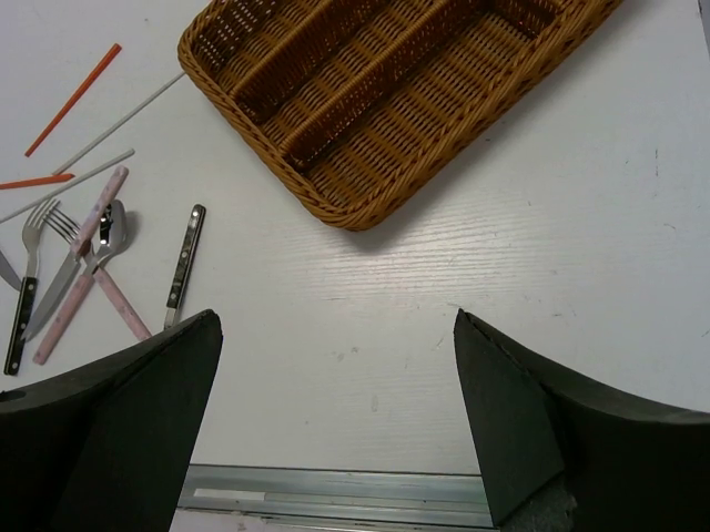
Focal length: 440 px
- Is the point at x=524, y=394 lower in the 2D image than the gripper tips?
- Yes.
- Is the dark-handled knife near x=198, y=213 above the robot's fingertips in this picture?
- Yes.
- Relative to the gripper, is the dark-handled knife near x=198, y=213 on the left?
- yes
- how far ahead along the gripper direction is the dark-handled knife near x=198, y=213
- It's 26.5 cm.
